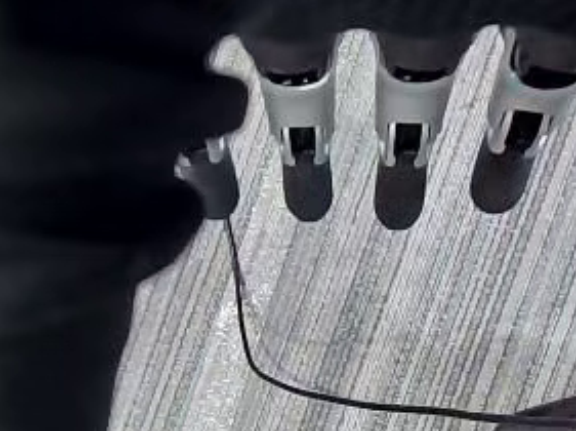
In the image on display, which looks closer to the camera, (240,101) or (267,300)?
(240,101)

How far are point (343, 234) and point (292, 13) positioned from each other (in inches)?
21.91

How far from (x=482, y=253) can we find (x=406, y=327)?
99 mm

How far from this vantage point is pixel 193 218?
64 mm

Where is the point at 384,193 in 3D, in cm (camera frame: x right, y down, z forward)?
(2.7, -0.6, 17.5)

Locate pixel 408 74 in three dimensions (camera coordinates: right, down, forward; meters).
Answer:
(0.025, -0.029, 0.137)

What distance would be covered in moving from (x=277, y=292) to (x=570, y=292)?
0.916 ft

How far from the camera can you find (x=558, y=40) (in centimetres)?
10.1

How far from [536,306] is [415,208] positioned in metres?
0.43

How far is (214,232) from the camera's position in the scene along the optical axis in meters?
0.69

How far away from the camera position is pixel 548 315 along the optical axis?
55.4 cm

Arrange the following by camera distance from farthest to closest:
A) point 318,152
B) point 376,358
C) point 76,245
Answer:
point 376,358
point 318,152
point 76,245

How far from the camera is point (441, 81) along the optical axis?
14.0 cm

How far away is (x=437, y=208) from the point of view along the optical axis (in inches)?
24.01

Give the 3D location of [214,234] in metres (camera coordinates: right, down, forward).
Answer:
(-0.081, 0.023, 0.684)

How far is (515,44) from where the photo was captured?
0.399 feet

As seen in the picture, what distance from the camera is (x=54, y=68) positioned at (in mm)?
49

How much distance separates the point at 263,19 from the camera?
0.224ft

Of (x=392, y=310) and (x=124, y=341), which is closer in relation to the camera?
(x=124, y=341)

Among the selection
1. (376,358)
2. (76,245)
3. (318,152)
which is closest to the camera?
(76,245)

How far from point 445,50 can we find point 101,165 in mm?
82

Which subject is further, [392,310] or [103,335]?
[392,310]

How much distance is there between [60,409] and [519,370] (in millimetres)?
555
